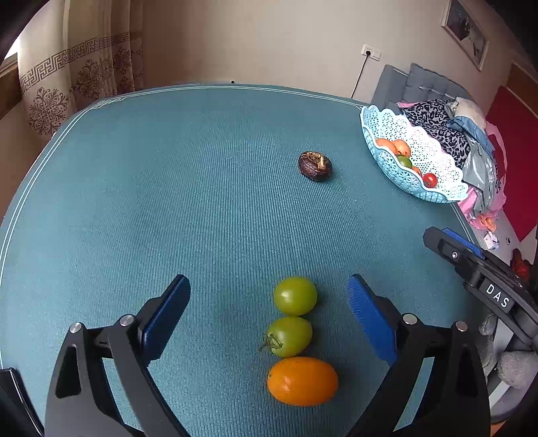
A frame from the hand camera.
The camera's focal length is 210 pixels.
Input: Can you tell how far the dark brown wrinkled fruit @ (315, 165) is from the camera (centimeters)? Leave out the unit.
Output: 21.6
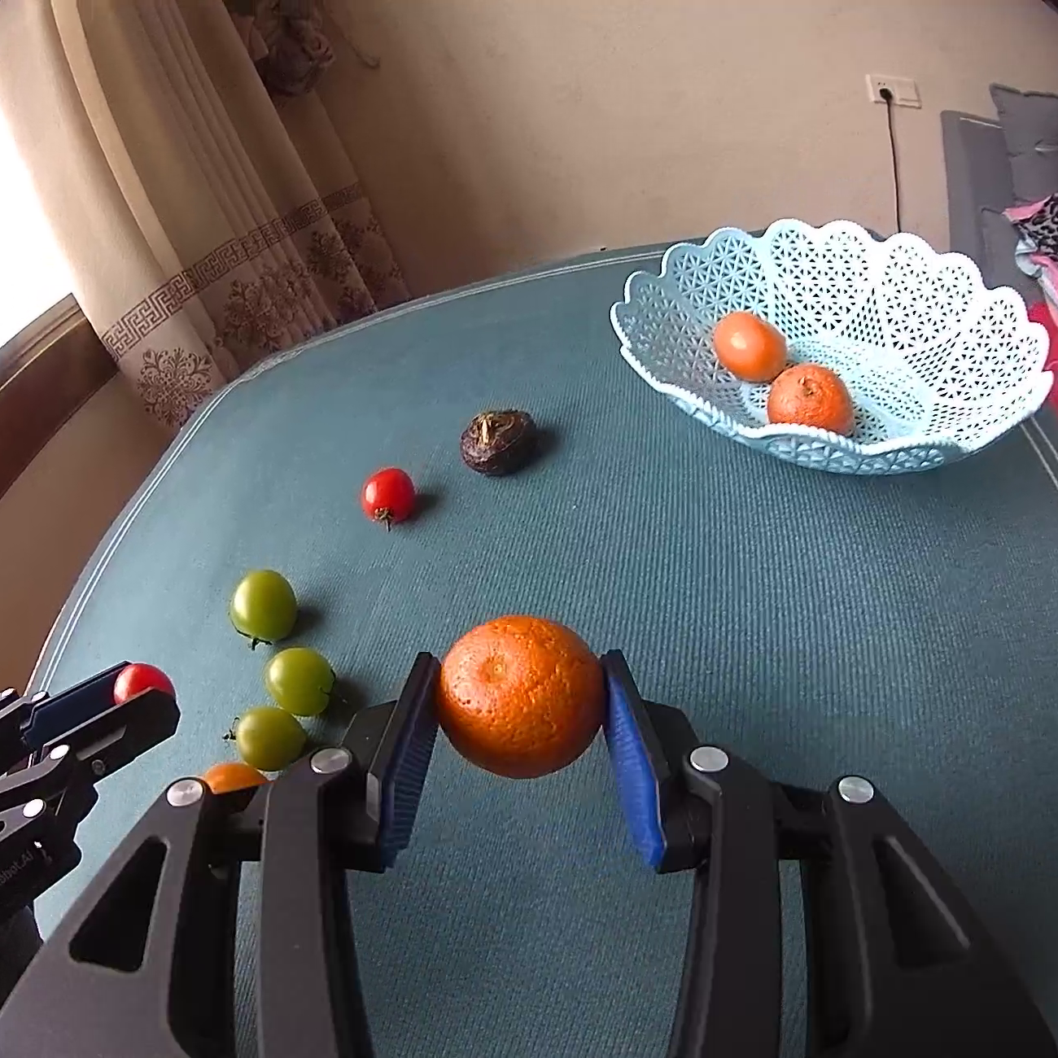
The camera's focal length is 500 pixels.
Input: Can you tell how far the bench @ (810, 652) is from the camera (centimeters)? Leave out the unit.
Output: 14.4
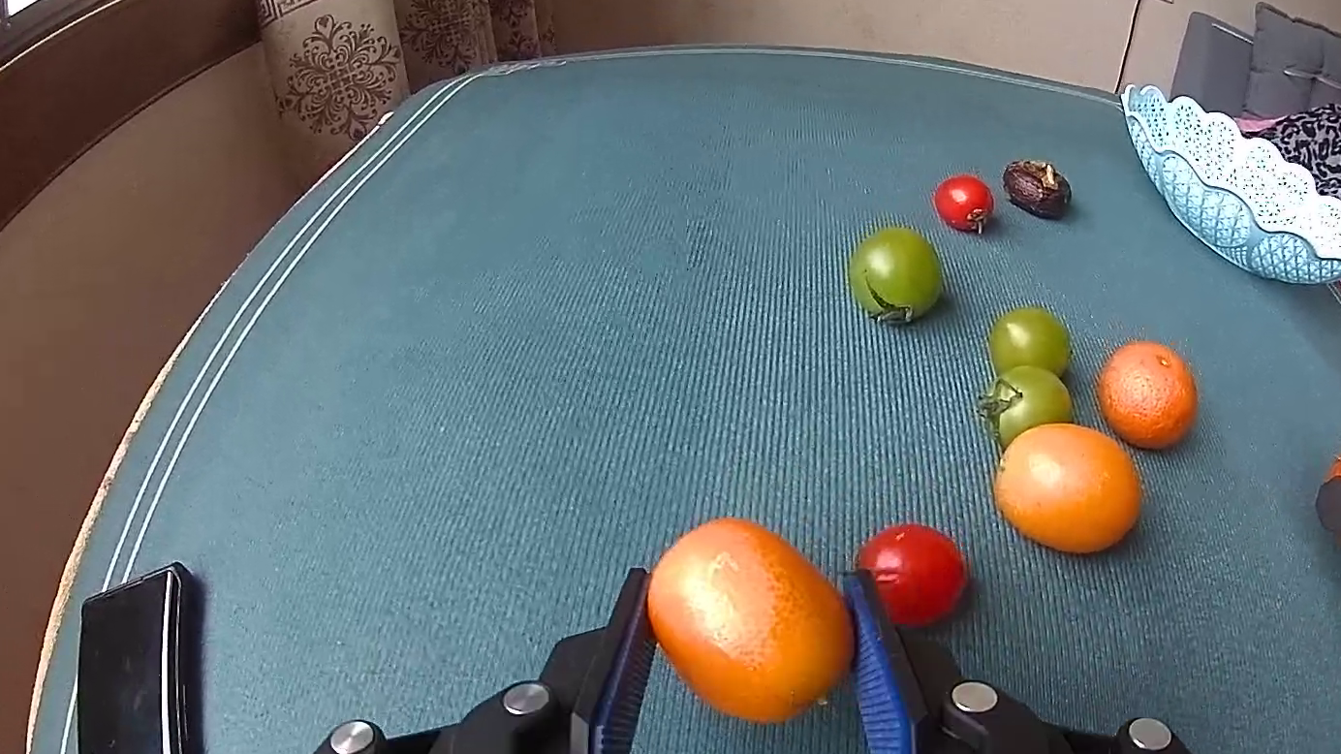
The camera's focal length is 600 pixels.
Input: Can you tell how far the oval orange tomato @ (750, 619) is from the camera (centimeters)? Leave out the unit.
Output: 9.7
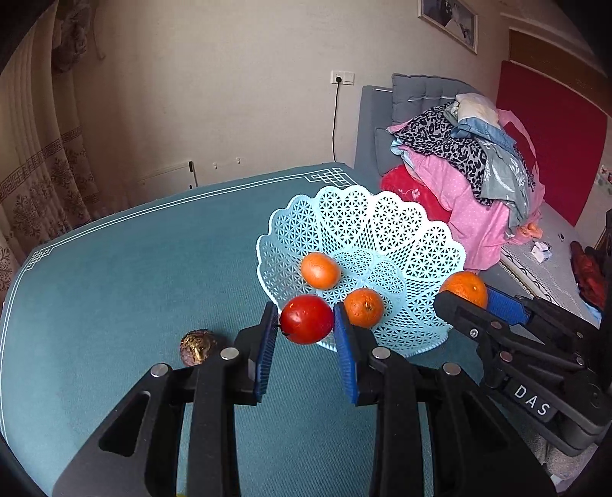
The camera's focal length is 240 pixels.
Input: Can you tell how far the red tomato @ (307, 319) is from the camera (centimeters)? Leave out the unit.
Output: 11.1
